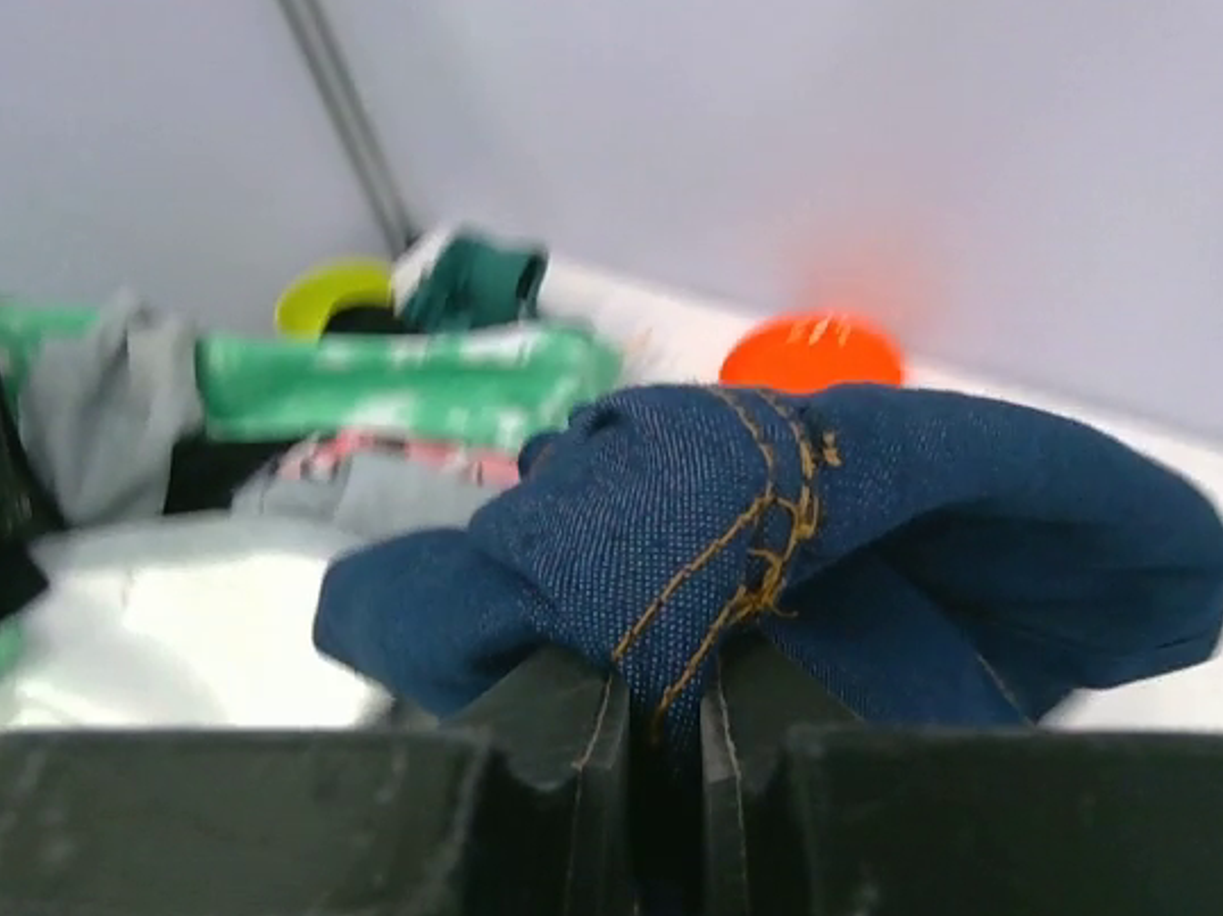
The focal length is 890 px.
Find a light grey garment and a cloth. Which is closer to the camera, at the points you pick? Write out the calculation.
Light grey garment: pixel (107, 398), depth ≈ 50.8 cm
Cloth: pixel (967, 560), depth ≈ 13.6 cm
Comparison: 13.6 < 50.8
Closer: cloth
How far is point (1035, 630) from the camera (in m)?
0.149
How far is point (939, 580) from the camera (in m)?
0.139
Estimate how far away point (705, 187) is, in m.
0.727
